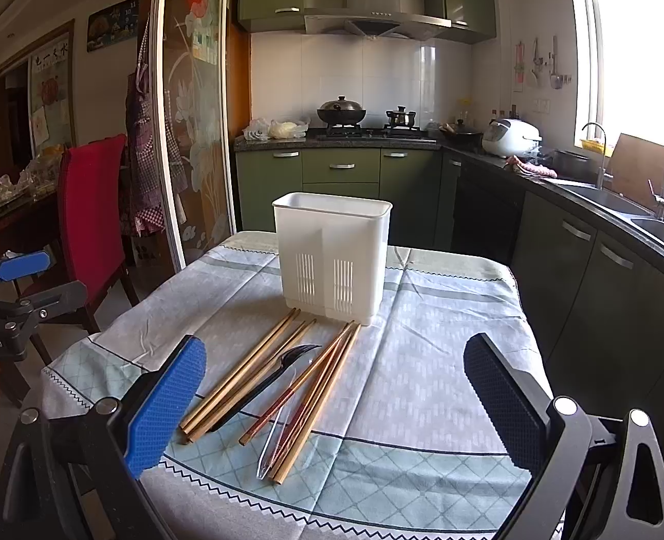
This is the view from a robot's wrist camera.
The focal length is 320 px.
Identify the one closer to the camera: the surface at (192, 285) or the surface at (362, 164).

The surface at (192, 285).

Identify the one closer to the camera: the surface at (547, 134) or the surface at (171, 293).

The surface at (171, 293).

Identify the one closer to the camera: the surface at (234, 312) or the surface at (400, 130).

The surface at (234, 312).

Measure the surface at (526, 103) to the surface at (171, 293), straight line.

Just about 6.9 feet.

